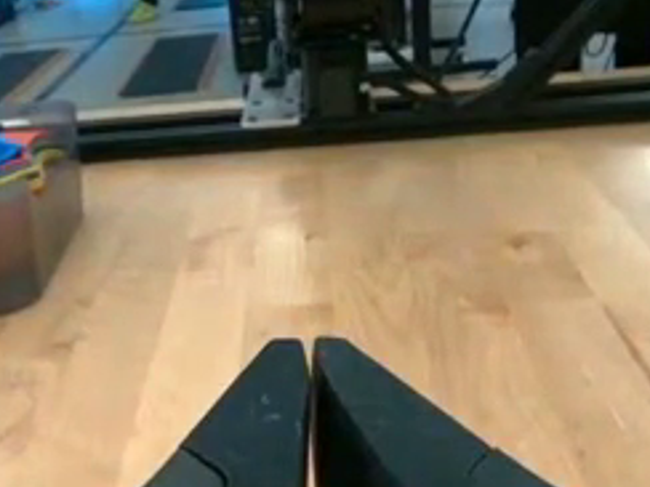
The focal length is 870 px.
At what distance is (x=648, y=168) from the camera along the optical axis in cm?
64.8

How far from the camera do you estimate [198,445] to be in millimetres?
75

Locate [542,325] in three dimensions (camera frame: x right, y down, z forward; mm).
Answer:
(108, 42, 454)

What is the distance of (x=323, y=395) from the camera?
0.309 feet

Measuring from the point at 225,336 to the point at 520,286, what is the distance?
0.547ft

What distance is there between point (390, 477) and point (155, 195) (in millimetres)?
607

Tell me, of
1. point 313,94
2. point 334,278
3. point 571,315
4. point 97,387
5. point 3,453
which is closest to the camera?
point 3,453

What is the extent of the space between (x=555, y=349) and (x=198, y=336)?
0.596ft

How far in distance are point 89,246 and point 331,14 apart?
0.917 feet

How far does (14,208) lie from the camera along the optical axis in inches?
18.81

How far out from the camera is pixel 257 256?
54.8cm

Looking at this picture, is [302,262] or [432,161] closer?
[302,262]

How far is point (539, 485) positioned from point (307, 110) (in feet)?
2.267

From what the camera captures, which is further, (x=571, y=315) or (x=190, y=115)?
(x=190, y=115)

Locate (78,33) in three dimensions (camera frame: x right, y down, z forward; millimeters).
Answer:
(-1425, -1215, 4852)

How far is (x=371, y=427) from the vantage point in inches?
3.24

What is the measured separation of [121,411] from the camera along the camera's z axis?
1.316ft

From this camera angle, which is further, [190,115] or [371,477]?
[190,115]

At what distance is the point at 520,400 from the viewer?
396 millimetres

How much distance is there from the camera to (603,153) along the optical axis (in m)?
0.685

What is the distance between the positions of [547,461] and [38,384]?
0.244m

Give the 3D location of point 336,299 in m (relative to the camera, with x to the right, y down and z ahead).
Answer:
(0.005, 0.032, 0.494)

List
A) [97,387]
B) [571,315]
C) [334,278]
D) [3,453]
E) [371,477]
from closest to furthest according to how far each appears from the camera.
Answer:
[371,477]
[3,453]
[97,387]
[571,315]
[334,278]
